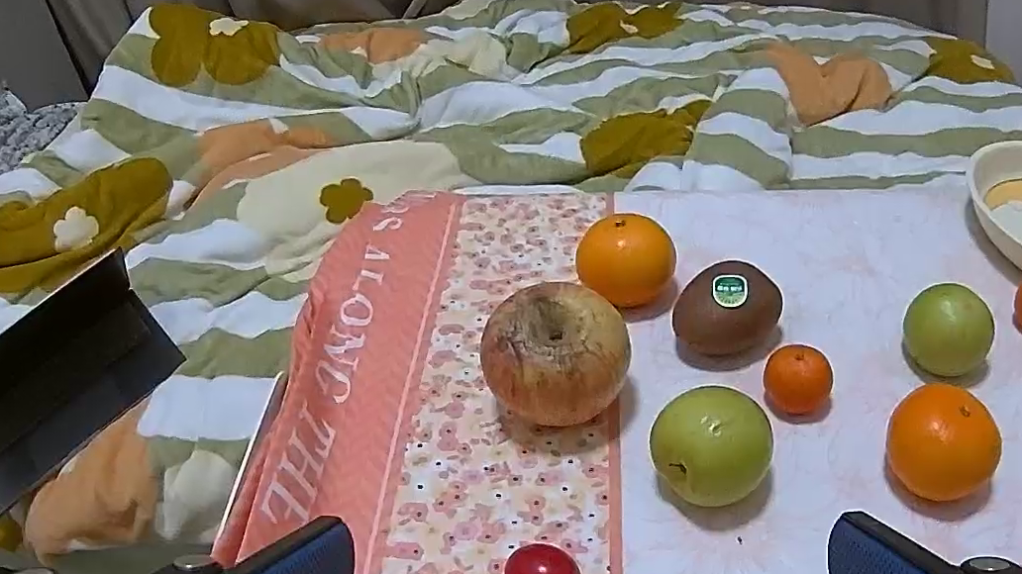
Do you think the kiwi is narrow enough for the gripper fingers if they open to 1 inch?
no
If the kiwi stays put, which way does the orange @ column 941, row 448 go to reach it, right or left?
left
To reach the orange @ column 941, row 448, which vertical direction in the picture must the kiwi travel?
down
